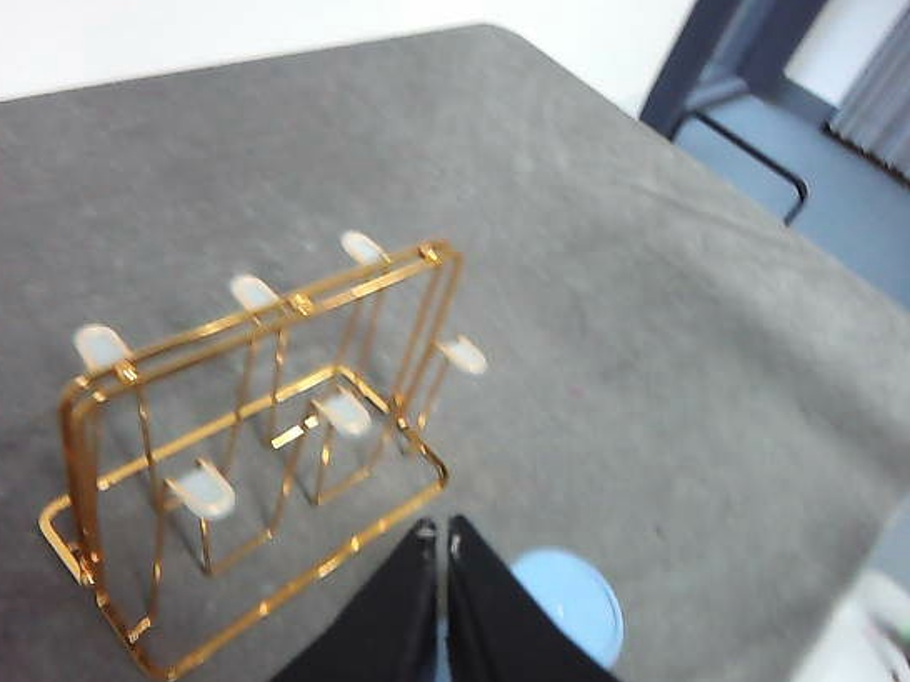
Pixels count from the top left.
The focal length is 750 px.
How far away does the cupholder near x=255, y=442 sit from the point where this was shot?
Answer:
About 525 mm
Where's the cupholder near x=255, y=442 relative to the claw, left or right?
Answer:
Left
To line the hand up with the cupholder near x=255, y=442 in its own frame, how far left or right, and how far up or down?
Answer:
131 mm left / 167 mm down
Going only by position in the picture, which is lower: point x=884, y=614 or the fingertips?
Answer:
Point x=884, y=614
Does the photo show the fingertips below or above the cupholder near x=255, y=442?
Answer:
Below
